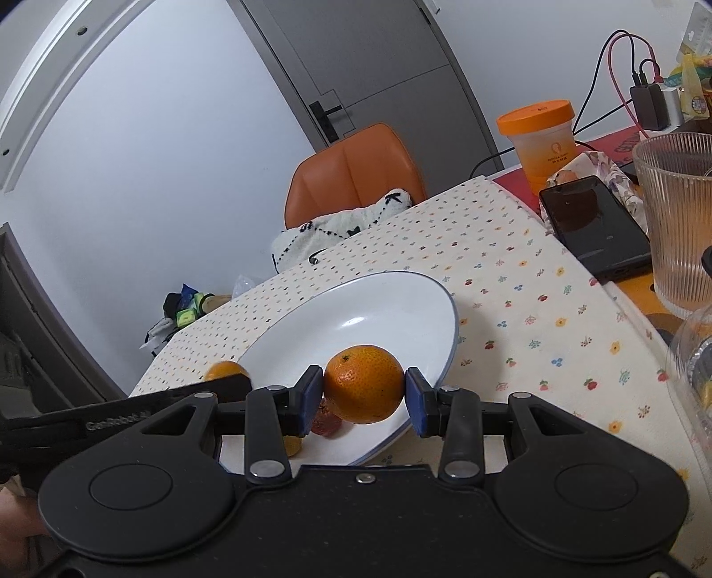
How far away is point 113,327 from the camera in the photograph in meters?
2.062

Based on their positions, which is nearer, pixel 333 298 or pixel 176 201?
pixel 333 298

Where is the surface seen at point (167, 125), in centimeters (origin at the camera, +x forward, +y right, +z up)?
(145.2, -111.9, 94.6)

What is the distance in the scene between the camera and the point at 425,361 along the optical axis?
0.708 feet

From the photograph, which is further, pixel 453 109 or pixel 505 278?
pixel 453 109

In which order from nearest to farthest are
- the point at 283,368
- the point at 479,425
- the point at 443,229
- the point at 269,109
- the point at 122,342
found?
the point at 479,425, the point at 283,368, the point at 443,229, the point at 269,109, the point at 122,342

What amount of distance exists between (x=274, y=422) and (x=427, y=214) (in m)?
0.441

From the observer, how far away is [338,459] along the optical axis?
186mm

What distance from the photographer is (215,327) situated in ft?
1.756

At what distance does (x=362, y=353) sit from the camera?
0.135 metres

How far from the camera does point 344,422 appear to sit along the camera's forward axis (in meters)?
0.213

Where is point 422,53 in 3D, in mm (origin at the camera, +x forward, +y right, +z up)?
(1332, 279, 1202)

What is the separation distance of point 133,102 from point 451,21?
1.778 metres

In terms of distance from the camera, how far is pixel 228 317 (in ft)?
1.768

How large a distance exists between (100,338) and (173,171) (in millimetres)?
1646

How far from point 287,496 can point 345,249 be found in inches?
19.30

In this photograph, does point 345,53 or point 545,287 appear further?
point 345,53

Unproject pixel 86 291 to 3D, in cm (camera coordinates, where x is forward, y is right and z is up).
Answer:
(190.8, -217.7, 1.6)

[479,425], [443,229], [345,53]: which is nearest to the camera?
[479,425]

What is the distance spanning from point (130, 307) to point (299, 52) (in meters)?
2.018

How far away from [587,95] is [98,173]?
251.2 centimetres

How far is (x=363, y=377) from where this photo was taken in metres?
0.127

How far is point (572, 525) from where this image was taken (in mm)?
35
